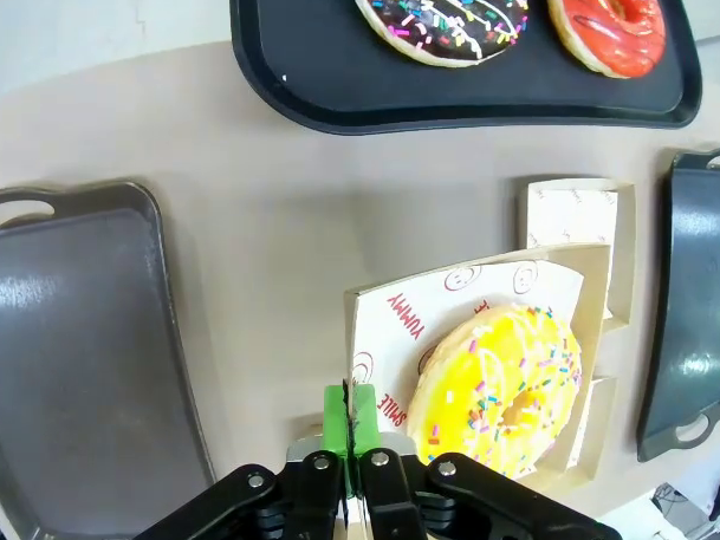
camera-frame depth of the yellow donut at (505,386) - 16cm
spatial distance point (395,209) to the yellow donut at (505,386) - 21cm
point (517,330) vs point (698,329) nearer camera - point (517,330)
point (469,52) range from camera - 29cm
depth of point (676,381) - 44cm
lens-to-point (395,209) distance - 34cm
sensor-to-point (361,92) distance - 32cm
